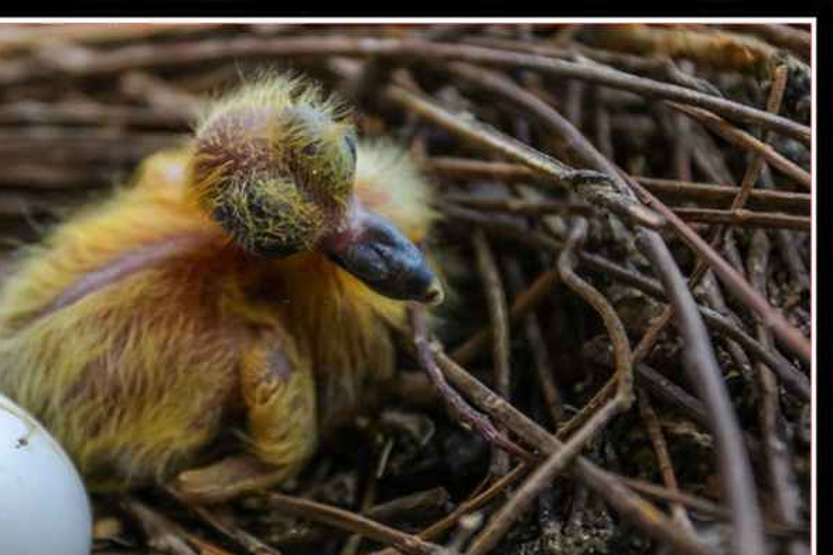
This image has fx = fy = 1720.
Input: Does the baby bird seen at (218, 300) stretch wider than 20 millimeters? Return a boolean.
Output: true
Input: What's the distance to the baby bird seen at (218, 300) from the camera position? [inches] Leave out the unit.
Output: 8.0
